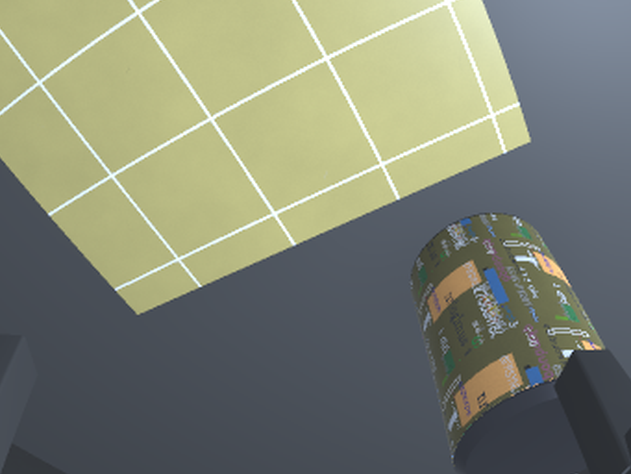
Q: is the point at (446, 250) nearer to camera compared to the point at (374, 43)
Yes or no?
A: no
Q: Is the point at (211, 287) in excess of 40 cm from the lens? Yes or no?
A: no
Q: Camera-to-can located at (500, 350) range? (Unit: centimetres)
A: roughly 18.8 cm
